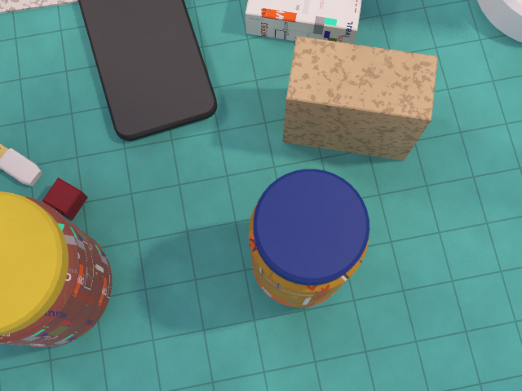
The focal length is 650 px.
Order the box at x=358, y=98 and the jar at x=307, y=236 by distance to the camera: which is closest?
Answer: The jar
Let me know the depth of the spot at pixel x=266, y=47. Round it.
Answer: About 0.47 m
What is the Euclidean distance between the box at x=358, y=98 and the jar at x=307, y=236? Round it.
Answer: About 0.10 m
Say the depth of the spot at pixel x=207, y=319. Round it.
Answer: About 0.42 m
Can you measure the spot at pixel x=53, y=193 to the cube at x=65, y=199? Round it.
Answer: About 0.01 m
Please identify which of the spot at pixel x=285, y=288 and the cube at x=65, y=199 is nearest the camera.
Answer: The spot at pixel x=285, y=288
Pick the farther one: the spot at pixel x=217, y=164 or the spot at pixel x=426, y=103.
Answer: The spot at pixel x=217, y=164
